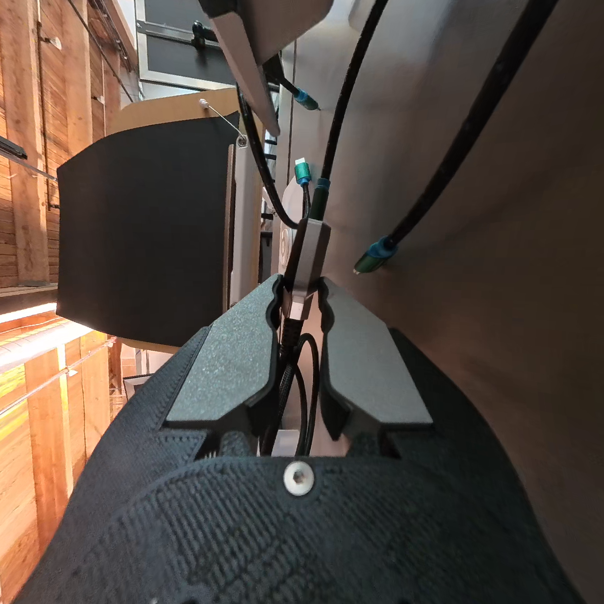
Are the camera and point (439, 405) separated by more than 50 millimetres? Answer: yes
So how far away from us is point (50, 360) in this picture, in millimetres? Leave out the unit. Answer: 3375
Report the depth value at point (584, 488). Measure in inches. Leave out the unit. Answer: 2.8
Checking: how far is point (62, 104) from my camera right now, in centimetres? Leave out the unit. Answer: 392.1
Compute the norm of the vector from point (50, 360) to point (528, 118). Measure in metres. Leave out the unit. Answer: 4.826
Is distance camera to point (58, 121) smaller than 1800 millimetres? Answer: no
